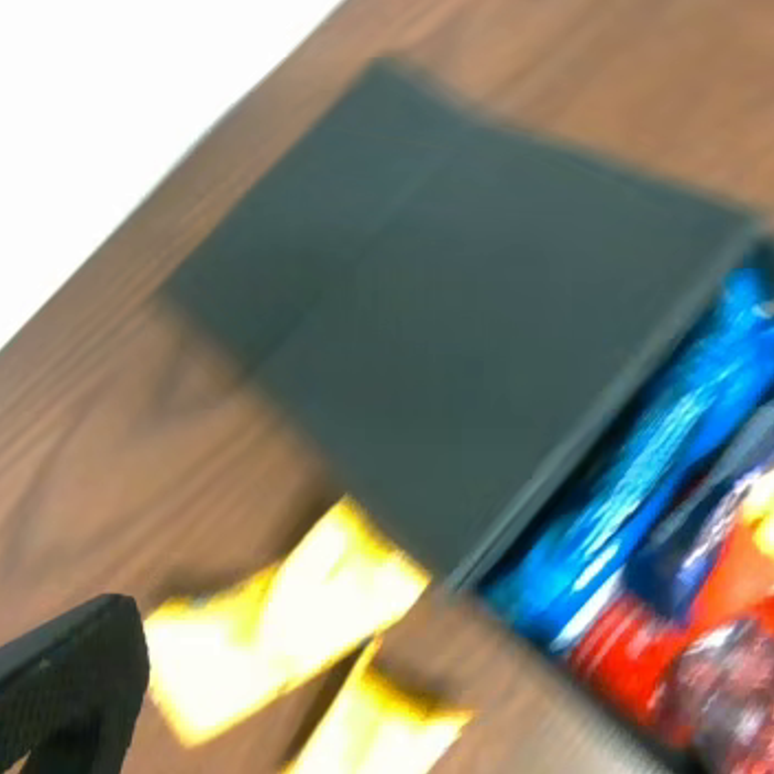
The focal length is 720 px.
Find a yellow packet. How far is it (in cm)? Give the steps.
Location: (245, 643)
Edge pixels: (252, 576), (312, 673)
Apparent size = √((312 - 252)² + (673 - 576)²) = 114 px
Physical size ≈ 5.7 cm
Distance from the camera = focal length × physical size / apparent size = 720 × 5.7 / 114 = 36.0 cm
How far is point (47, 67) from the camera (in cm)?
32.9
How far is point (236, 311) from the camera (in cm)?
39.8
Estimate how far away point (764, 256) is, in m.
0.306
